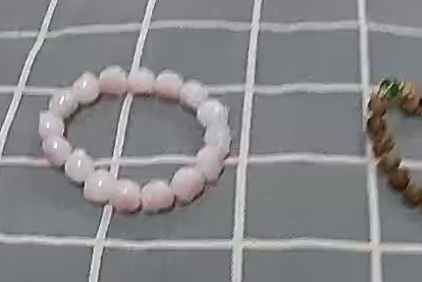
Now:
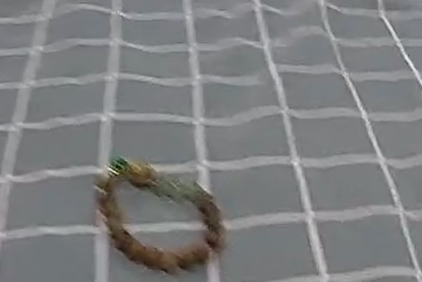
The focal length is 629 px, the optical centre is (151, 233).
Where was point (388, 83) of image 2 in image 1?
out of view
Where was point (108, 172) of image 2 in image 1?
[374, 91]
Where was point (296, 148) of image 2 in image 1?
out of view
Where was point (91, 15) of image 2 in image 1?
out of view
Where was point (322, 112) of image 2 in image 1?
out of view
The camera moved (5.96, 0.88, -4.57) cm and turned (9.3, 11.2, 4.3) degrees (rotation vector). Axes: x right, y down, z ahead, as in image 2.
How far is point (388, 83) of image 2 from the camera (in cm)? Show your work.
Same point in image 1: out of view, so can't triangulate
Estimated depth ≈ 36.7 cm
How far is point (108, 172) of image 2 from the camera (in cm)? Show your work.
Same point in image 1: (374, 91)
Lens distortion: too large to triangulate
Estimated depth ≈ 31.0 cm
